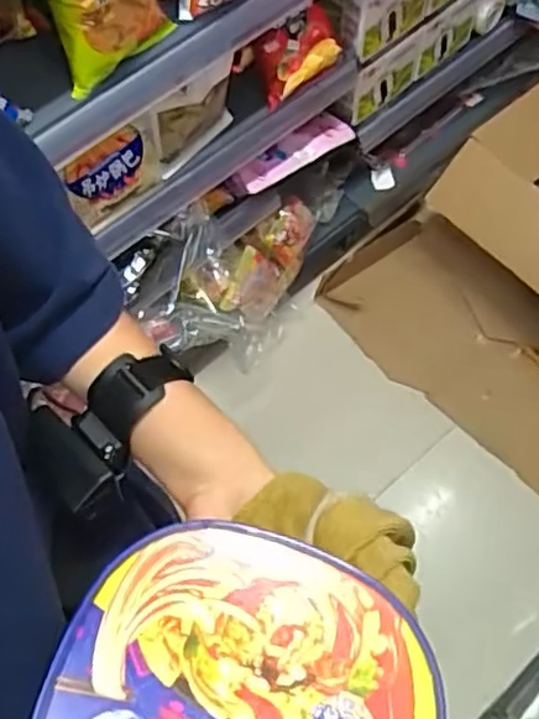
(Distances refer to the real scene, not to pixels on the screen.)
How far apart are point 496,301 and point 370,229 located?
304 mm

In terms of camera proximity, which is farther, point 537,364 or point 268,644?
point 537,364

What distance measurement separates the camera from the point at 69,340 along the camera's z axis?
405mm

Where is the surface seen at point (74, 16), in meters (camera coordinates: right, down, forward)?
(-0.205, -0.362, 0.742)

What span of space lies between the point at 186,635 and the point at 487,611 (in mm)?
1329

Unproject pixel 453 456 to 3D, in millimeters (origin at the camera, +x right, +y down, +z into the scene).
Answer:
(378, 194, 1526)

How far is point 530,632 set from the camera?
1418mm

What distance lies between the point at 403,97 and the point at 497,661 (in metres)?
1.080

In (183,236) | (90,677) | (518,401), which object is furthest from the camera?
(518,401)

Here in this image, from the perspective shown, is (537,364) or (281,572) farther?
(537,364)

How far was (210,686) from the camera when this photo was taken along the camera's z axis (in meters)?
0.263

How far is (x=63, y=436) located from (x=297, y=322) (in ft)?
3.893

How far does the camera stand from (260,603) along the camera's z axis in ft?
0.893

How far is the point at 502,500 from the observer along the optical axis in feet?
4.872

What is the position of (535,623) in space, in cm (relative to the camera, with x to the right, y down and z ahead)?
(50.0, 49.0, 141.5)

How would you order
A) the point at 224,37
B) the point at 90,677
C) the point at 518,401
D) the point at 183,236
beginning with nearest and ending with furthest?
the point at 90,677, the point at 224,37, the point at 183,236, the point at 518,401

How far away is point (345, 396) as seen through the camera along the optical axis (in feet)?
5.142

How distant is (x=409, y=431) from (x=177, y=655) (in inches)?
52.02

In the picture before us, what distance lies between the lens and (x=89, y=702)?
0.860 feet

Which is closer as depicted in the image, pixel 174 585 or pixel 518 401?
pixel 174 585

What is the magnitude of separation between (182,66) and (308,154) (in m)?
0.409

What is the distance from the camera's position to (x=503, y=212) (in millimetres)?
1393

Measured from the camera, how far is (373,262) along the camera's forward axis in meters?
1.564
